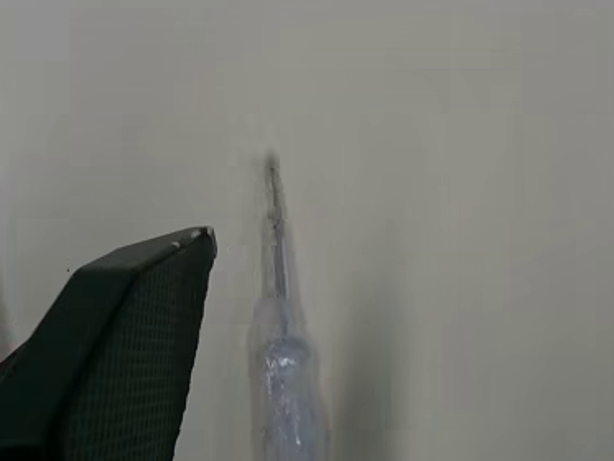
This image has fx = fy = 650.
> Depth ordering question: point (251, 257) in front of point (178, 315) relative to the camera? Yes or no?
no
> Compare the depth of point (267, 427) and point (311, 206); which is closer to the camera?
point (267, 427)
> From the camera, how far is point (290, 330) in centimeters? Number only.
18.7
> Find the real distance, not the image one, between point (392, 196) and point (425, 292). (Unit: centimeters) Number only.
3.3
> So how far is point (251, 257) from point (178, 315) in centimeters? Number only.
10.6
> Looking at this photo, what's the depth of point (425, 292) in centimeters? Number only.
19.1
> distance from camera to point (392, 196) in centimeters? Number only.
20.5
